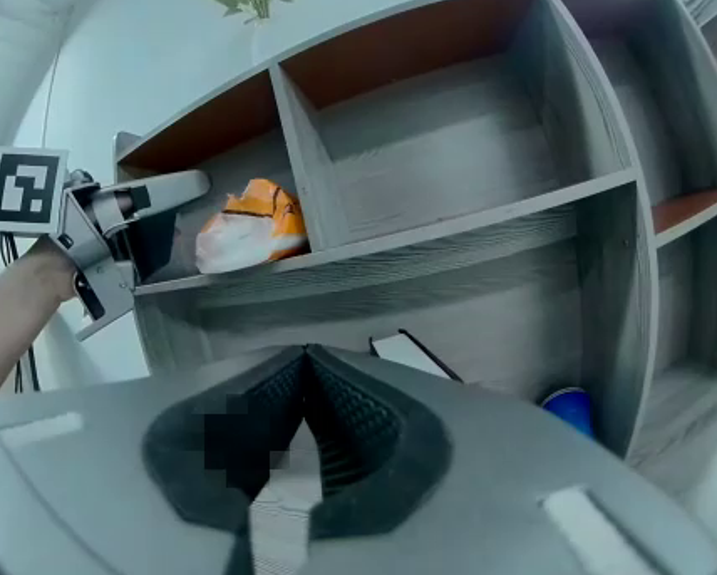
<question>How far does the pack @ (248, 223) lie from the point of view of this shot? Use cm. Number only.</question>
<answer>22.9</answer>
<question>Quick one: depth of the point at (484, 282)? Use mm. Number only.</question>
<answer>322</answer>
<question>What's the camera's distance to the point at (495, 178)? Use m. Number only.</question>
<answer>0.298</answer>
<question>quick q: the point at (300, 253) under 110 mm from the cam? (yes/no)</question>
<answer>No.</answer>
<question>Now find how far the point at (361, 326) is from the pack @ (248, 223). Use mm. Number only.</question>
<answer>210</answer>
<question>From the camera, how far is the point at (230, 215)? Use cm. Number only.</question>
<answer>22.6</answer>
